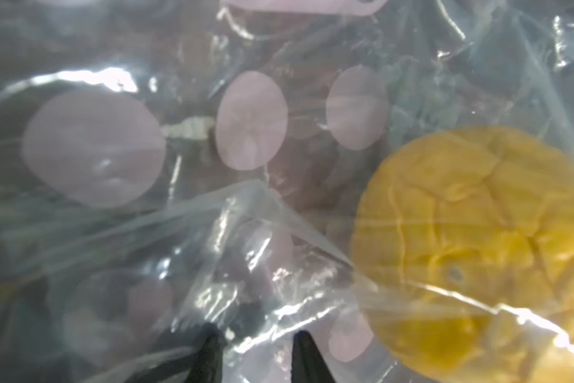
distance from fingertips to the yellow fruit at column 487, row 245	2.7 inches.
